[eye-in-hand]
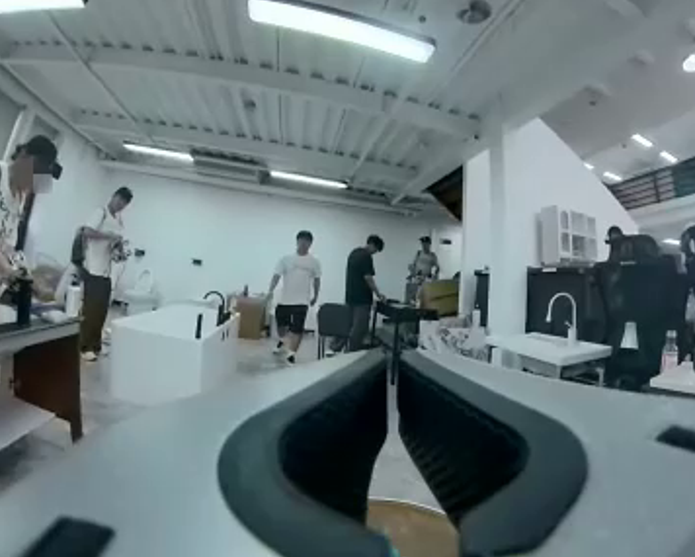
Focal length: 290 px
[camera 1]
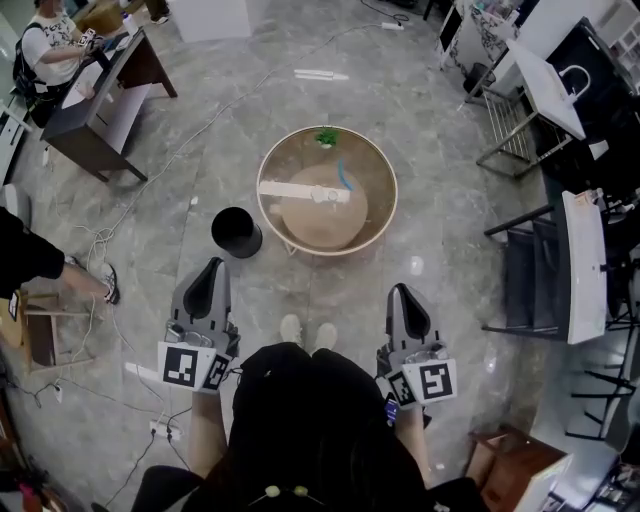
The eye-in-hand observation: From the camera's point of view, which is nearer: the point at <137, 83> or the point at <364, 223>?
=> the point at <137, 83>
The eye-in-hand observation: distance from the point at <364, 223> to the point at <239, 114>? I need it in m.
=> 2.81 m
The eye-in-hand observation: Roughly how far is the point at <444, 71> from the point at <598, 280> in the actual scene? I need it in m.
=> 1.97 m
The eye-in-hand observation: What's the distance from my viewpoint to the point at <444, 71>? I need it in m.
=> 1.92 m
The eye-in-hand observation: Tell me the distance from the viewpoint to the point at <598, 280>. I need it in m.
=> 1.45 m
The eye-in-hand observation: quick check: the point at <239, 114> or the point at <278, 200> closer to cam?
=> the point at <239, 114>
